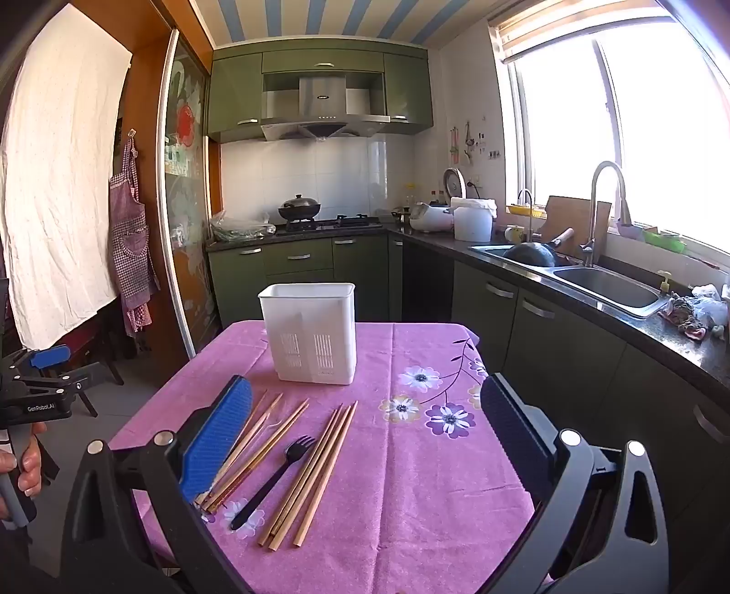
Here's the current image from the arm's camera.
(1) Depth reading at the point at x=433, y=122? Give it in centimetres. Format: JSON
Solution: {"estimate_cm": 187.8}
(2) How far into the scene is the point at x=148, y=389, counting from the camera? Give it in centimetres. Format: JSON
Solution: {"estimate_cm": 140.3}
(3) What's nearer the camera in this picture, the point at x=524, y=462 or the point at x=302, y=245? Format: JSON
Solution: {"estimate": "point at x=524, y=462"}
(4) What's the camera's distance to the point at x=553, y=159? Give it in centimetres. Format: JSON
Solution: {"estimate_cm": 115.0}
